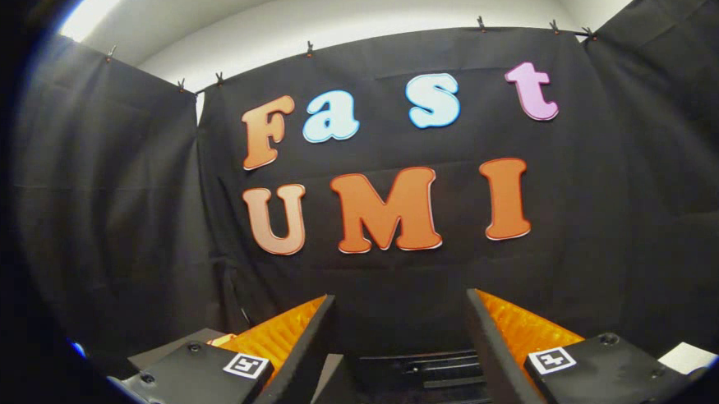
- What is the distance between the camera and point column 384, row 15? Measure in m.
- Close to 1.236 m.
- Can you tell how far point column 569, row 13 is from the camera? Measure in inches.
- Somewhere near 37.8 in.
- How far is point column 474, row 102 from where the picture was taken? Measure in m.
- Close to 0.851 m.
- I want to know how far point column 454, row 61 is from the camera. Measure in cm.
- That's 87.2 cm.
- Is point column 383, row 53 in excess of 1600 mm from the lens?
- No.
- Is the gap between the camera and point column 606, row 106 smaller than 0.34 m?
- No.
